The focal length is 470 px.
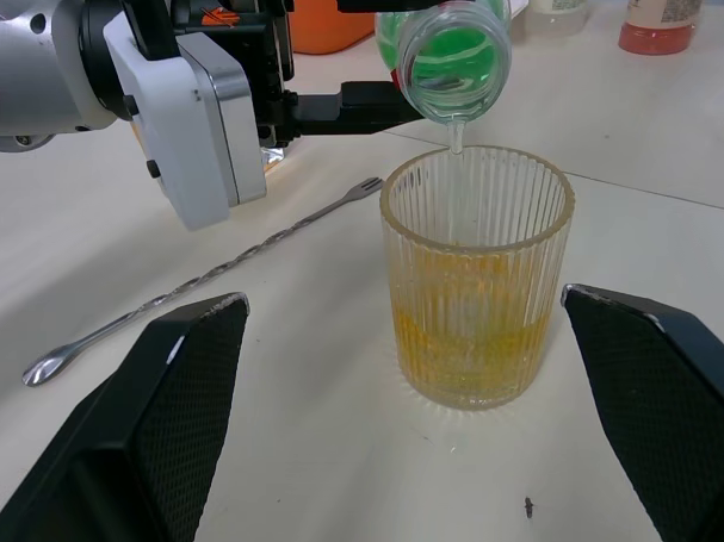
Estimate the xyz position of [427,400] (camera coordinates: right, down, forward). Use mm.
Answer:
(30, 60, 216)

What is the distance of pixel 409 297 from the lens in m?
0.18

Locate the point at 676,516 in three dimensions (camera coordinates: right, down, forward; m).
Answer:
(0.047, 0.037, 0.069)

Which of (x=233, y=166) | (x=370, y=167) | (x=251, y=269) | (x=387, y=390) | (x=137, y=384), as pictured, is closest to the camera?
(x=137, y=384)

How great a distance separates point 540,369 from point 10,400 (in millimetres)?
268

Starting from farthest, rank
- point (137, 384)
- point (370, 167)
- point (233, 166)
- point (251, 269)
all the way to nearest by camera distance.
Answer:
point (370, 167) → point (251, 269) → point (233, 166) → point (137, 384)

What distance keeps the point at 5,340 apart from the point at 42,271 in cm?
6.2

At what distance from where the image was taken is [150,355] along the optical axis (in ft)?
0.22

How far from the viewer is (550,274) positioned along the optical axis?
0.17 m

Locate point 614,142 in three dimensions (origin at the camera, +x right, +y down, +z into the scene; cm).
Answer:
(19.3, -9.9, 35.4)

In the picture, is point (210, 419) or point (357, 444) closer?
point (210, 419)

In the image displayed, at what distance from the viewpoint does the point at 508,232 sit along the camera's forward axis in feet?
0.65

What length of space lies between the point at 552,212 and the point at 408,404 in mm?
106

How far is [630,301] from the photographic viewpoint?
0.08 metres

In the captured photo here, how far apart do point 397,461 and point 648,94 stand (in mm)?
387

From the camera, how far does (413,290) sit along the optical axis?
0.18 m

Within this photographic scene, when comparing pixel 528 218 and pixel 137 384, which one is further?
pixel 528 218

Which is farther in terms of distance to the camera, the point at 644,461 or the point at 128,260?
the point at 128,260

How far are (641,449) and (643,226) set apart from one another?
0.24 meters

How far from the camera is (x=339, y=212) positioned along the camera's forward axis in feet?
1.08

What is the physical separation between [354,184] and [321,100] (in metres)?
0.15

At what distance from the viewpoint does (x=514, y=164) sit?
0.19m

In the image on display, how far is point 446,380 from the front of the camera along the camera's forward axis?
0.655 ft
